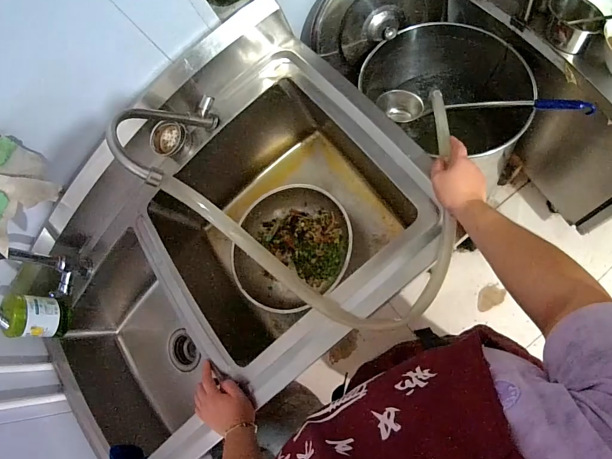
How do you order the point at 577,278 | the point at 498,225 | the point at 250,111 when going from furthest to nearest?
the point at 250,111
the point at 498,225
the point at 577,278

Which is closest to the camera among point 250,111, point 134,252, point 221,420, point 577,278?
point 577,278

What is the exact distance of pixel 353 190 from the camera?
85.2 cm

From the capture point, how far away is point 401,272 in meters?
0.551

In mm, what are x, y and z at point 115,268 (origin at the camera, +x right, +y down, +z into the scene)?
(-526, 85, 906)

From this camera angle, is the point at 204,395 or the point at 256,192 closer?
the point at 204,395

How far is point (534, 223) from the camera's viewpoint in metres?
1.294

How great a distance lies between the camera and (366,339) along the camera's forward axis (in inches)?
54.54

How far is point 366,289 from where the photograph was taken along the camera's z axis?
0.566m

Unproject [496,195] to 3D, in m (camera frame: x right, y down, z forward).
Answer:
(0.767, -0.156, 1.360)

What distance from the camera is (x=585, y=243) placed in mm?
1201

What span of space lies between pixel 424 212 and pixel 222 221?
0.310 metres

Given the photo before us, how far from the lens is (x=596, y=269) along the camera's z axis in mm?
1147

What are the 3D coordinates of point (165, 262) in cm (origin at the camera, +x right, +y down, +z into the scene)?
(-28.0, 5.6, 68.7)

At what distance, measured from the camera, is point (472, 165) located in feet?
1.632

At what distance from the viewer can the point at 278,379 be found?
1.889ft

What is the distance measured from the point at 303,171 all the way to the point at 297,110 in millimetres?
155

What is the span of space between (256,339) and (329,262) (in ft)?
0.885

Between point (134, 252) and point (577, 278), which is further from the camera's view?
point (134, 252)

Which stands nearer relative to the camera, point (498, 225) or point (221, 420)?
point (498, 225)

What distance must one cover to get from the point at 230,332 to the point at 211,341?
28.6cm

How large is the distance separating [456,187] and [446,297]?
3.355 ft

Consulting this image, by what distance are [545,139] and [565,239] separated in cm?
53.1
